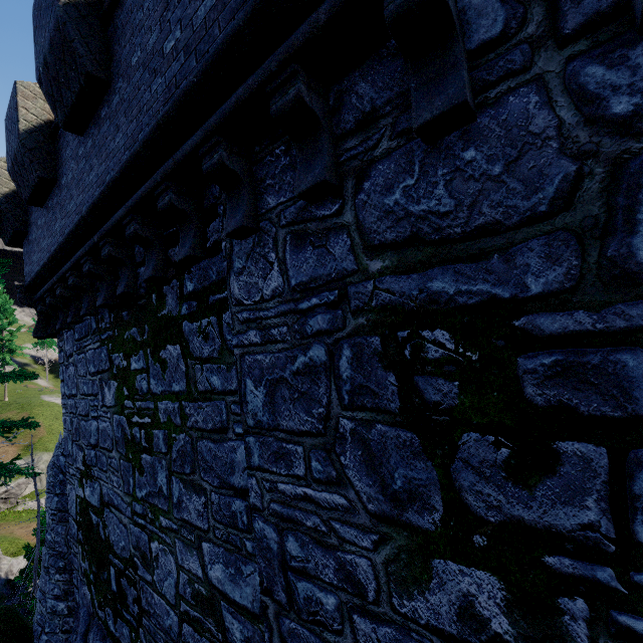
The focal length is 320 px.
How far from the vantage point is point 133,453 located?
17.6 feet

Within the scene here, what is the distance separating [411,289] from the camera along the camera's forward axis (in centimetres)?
218

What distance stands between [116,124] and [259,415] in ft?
13.6

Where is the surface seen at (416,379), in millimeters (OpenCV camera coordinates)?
(642, 391, 2174)

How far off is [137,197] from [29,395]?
202 feet

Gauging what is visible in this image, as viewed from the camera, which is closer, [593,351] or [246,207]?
[593,351]

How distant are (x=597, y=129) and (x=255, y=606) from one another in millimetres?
4749

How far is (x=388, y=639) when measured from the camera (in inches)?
93.0

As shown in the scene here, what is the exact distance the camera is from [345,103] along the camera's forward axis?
2.49 meters

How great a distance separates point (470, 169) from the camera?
6.32ft

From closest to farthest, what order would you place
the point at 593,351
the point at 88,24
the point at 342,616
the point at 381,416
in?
the point at 593,351
the point at 381,416
the point at 342,616
the point at 88,24

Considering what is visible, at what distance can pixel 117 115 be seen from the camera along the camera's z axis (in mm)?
4137

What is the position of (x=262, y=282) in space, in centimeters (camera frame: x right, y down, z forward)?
(-58, -38, 316)

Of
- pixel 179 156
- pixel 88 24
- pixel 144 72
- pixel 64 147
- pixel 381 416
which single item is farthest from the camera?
pixel 64 147

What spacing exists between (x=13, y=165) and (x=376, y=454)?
28.2ft

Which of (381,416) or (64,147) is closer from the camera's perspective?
(381,416)

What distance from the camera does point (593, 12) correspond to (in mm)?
1558

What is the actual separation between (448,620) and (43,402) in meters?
58.9

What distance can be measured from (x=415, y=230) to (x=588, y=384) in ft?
4.21

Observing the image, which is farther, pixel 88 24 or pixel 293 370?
pixel 88 24

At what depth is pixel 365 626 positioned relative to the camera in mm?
2488

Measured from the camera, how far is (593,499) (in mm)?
1602

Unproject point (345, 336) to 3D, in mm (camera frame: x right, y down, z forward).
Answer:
(187, 115, 2543)
